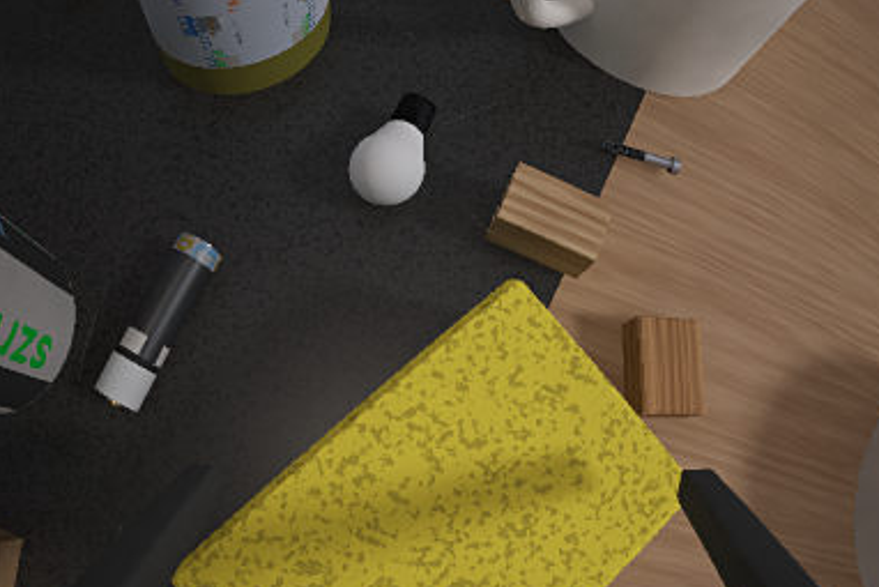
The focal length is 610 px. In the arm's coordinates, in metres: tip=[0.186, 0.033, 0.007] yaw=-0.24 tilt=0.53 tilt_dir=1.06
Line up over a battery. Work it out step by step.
Battery: at (157, 323)
Spot straight below the gripper: (443, 486)
Error right in the image ≈ -0.075 m
Error up in the image ≈ 0.040 m
Image right, in the arm's axes = (cos(yaw), sin(yaw)) = (cos(-0.24), sin(-0.24)) = (0.971, -0.238)
Image up, in the arm's axes = (-sin(yaw), cos(yaw)) = (0.238, 0.971)
Move = error right · image right + error up · image up = -0.075 · (0.971, -0.238) + 0.040 · (0.238, 0.971) = (-0.063, 0.057) m
New position = tip + move = (0.186, 0.033) + (-0.063, 0.057) = (0.123, 0.090) m
Distance to move = √((-0.063)² + 0.057²) = 0.085 m
Lined up already (within 0.02 m)? 0.085 ≥ 0.02, so no
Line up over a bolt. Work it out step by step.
Bolt: at (643, 157)
Spot straight below the gripper: (443, 486)
Error right in the image ≈ 0.071 m
Error up in the image ≈ 0.107 m
Image right, in the arm's axes = (cos(yaw), sin(yaw)) = (cos(-0.24), sin(-0.24)) = (0.971, -0.238)
Image up, in the arm's axes = (-sin(yaw), cos(yaw)) = (0.238, 0.971)
Move = error right · image right + error up · image up = 0.071 · (0.971, -0.238) + 0.107 · (0.238, 0.971) = (0.094, 0.087) m
New position = tip + move = (0.186, 0.033) + (0.094, 0.087) = (0.280, 0.120) m
Distance to move = √(0.094² + 0.087²) = 0.128 m
Lined up already (within 0.02 m)? 0.128 ≥ 0.02, so no
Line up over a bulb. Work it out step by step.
Bulb: at (394, 153)
Spot straight below the gripper: (443, 486)
Error right in the image ≈ -0.012 m
Error up in the image ≈ 0.089 m
Image right, in the arm's axes = (cos(yaw), sin(yaw)) = (cos(-0.24), sin(-0.24)) = (0.971, -0.238)
Image up, in the arm's axes = (-sin(yaw), cos(yaw)) = (0.238, 0.971)
Move = error right · image right + error up · image up = -0.012 · (0.971, -0.238) + 0.089 · (0.238, 0.971) = (0.010, 0.089) m
New position = tip + move = (0.186, 0.033) + (0.010, 0.089) = (0.196, 0.122) m
Distance to move = √(0.010² + 0.089²) = 0.090 m
Lined up already (within 0.02 m)? 0.090 ≥ 0.02, so no
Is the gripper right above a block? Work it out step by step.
Block: at (663, 367)
Spot straight below the gripper: (443, 486)
Error right in the image ≈ 0.068 m
Error up in the image ≈ 0.033 m
Image right, in the arm's axes = (cos(yaw), sin(yaw)) = (cos(-0.24), sin(-0.24)) = (0.971, -0.238)
Image up, in the arm's axes = (-sin(yaw), cos(yaw)) = (0.238, 0.971)
Move = error right · image right + error up · image up = 0.068 · (0.971, -0.238) + 0.033 · (0.238, 0.971) = (0.074, 0.016) m
New position = tip + move = (0.186, 0.033) + (0.074, 0.016) = (0.260, 0.049) m
Distance to move = √(0.074² + 0.016²) = 0.076 m
Lined up (within 0.02 m)? 0.076 ≥ 0.02, so no
